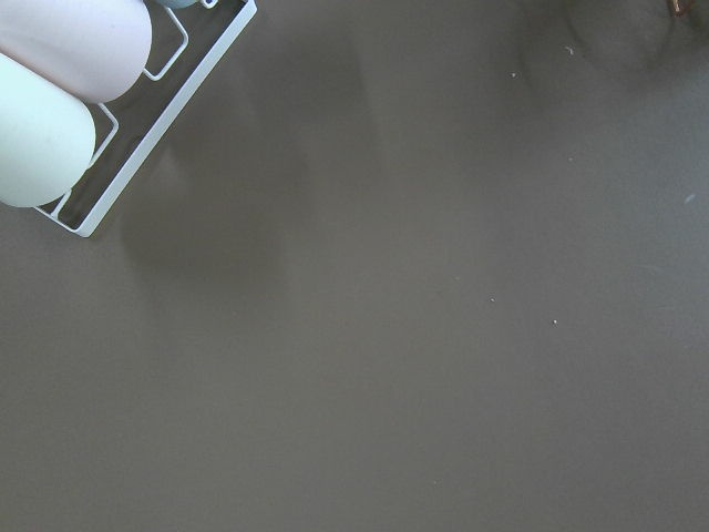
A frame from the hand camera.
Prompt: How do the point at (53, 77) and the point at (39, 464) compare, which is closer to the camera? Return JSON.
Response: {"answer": "point at (53, 77)"}

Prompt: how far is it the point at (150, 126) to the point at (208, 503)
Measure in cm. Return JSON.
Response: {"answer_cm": 27.7}

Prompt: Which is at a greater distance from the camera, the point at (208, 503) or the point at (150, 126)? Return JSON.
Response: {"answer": "point at (150, 126)"}

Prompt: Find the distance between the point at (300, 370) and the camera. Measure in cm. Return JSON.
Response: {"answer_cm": 34.6}

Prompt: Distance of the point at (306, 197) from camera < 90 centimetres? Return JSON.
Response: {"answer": true}

